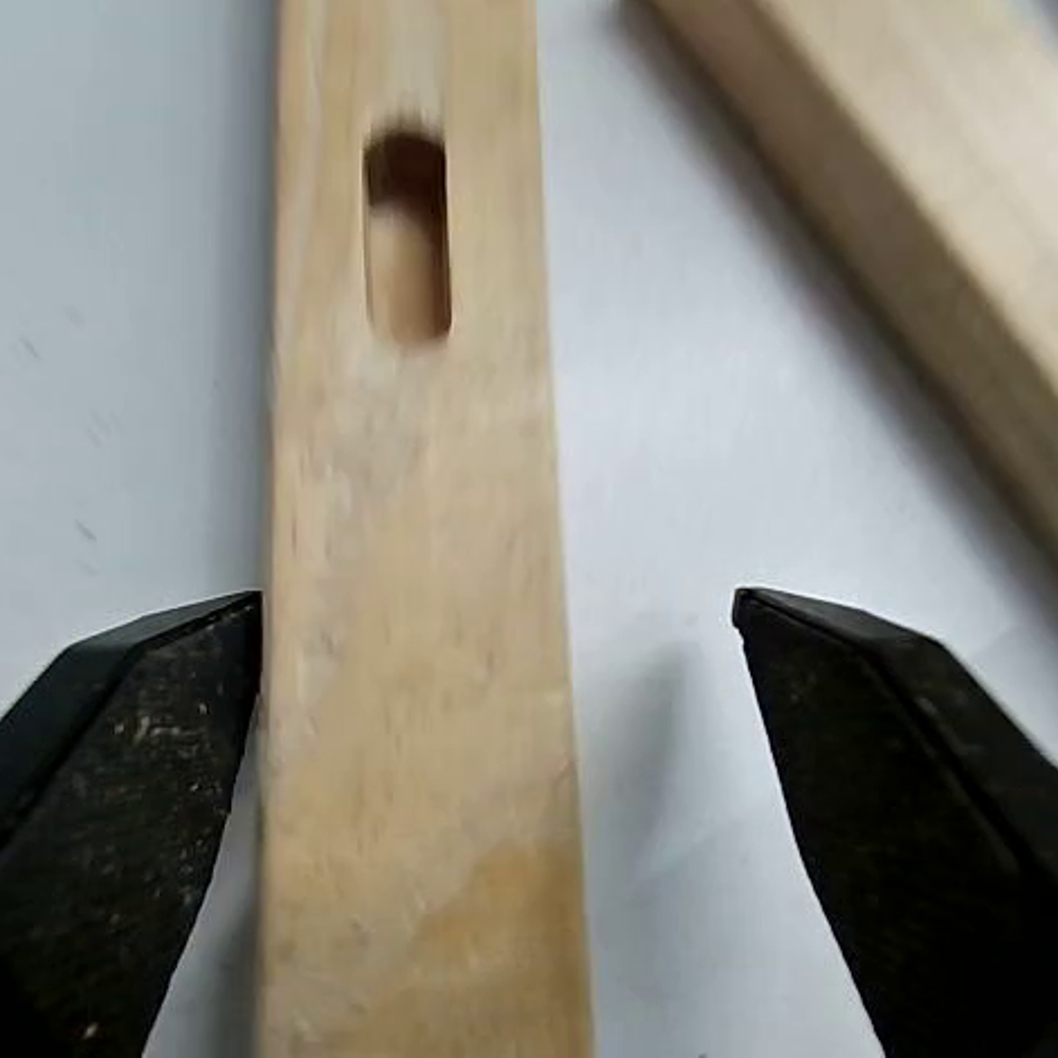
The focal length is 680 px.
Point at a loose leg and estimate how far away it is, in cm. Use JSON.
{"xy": [409, 486], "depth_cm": 8.6}
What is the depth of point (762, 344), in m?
0.121
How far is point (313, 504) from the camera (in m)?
0.086
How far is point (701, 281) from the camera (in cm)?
12.2
